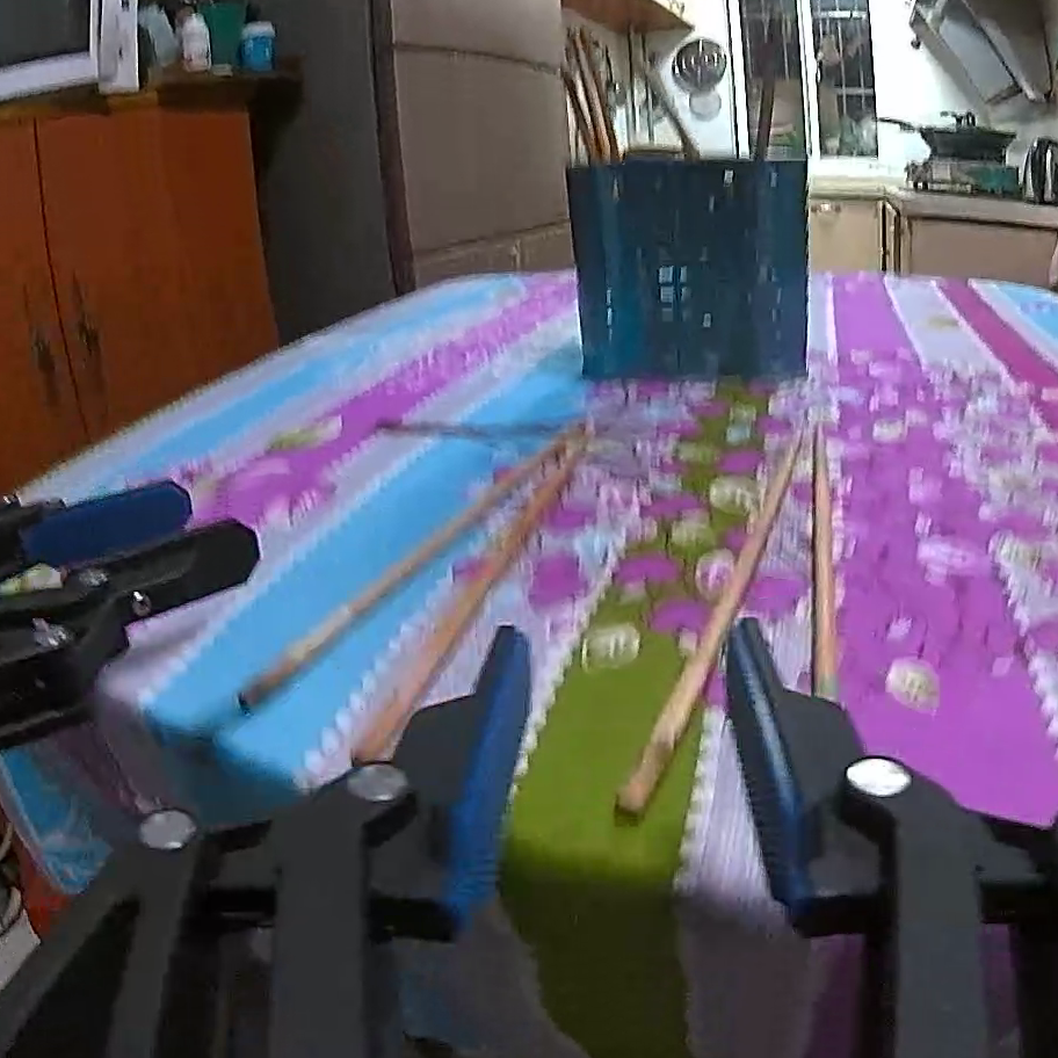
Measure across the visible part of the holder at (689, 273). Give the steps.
Real size: about 14.3 cm
Edges: (575, 269), (808, 269)
Size in pixels = 808 - 575 = 233 px
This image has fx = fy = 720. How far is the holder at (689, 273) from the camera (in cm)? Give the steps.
Distance from the camera = focal length * real size / size in pixels = 720 * 14.3 / 233 = 44.2 cm
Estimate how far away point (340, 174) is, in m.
1.037
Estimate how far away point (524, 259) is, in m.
1.330
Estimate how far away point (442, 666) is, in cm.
20.7
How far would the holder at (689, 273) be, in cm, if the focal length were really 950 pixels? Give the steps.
Distance from the camera = focal length * real size / size in pixels = 950 * 14.3 / 233 = 58.3 cm
